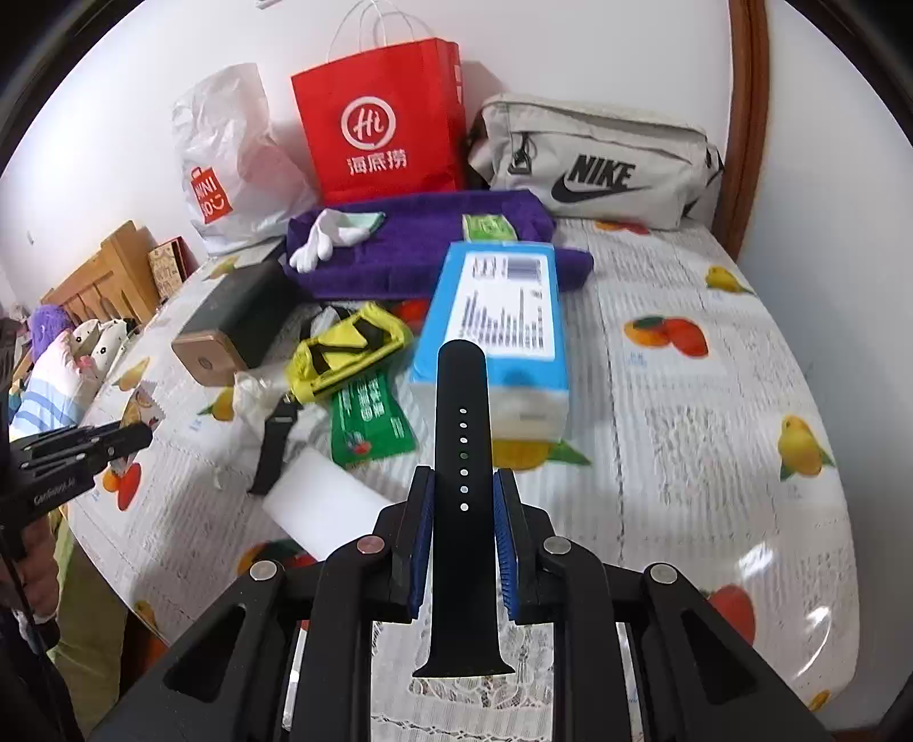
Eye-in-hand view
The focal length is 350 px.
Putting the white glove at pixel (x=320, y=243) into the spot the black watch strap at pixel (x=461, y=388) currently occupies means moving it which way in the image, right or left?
right
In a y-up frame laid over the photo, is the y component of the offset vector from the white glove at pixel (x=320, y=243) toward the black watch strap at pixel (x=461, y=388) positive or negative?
negative
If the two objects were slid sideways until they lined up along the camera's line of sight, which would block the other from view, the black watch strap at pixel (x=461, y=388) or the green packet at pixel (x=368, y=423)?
the black watch strap
